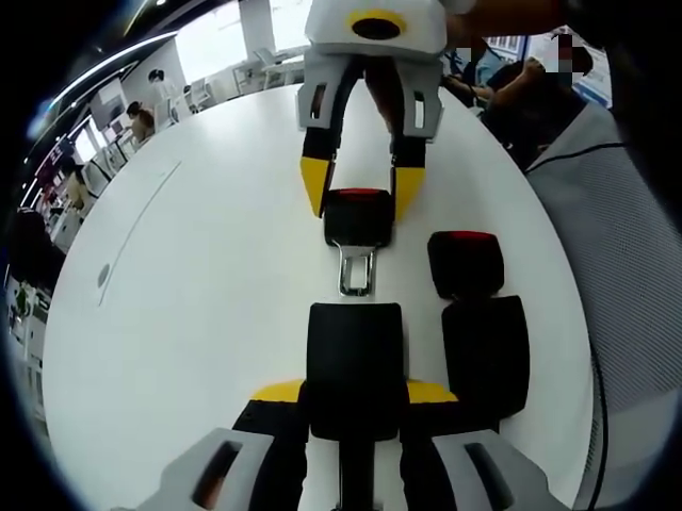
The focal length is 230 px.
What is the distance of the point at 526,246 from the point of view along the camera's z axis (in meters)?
0.175

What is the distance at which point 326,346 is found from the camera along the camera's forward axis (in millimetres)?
109

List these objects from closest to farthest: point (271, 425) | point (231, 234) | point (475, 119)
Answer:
1. point (271, 425)
2. point (231, 234)
3. point (475, 119)

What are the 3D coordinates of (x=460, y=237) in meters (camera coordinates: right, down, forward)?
(0.075, -0.024, 0.144)

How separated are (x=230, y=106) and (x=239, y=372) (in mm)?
646

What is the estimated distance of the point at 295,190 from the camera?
21.2 cm

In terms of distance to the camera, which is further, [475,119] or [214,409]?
[475,119]

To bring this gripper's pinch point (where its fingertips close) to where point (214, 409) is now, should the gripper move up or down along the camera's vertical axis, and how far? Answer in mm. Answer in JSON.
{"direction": "down", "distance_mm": 37}

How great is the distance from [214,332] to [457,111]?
0.526 meters

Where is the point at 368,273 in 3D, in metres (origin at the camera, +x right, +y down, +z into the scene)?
(0.012, 0.000, 0.162)

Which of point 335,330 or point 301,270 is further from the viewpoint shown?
point 301,270

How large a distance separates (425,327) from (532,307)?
4.03 inches

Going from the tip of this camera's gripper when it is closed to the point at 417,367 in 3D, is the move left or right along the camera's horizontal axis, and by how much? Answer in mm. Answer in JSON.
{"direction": "right", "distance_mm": 38}

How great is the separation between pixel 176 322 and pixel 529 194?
1.339ft

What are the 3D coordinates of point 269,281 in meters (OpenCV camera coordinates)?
(-0.063, 0.006, 0.164)

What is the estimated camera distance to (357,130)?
0.899ft

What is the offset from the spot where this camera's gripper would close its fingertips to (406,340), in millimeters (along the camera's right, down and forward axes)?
(32, -15, 25)

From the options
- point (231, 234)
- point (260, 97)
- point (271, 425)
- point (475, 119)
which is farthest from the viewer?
point (260, 97)

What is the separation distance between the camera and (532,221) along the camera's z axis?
191 millimetres

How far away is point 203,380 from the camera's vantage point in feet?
0.414

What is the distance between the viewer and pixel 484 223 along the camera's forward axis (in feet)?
0.615

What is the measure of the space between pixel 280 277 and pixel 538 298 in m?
0.218

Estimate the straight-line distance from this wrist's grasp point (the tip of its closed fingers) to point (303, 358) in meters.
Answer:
0.041

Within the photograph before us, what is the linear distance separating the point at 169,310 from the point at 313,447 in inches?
6.41

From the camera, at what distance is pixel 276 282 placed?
163 mm

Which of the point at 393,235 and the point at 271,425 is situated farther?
the point at 393,235

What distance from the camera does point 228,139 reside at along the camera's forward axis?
296mm
